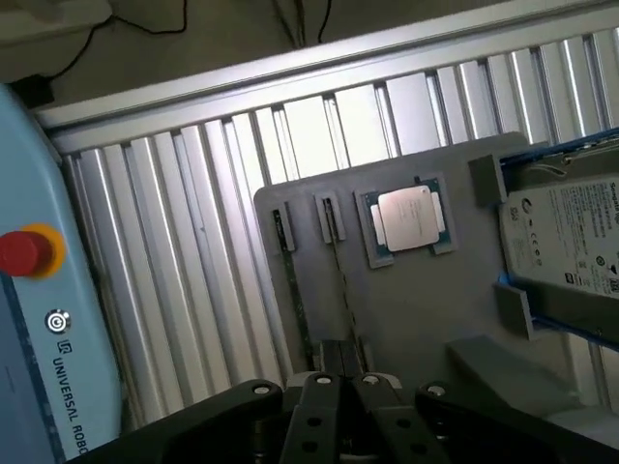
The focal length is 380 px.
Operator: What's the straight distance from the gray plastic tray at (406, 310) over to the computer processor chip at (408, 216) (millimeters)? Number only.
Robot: 72
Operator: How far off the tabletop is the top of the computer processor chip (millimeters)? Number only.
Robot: 23
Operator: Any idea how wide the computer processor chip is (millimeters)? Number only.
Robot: 38
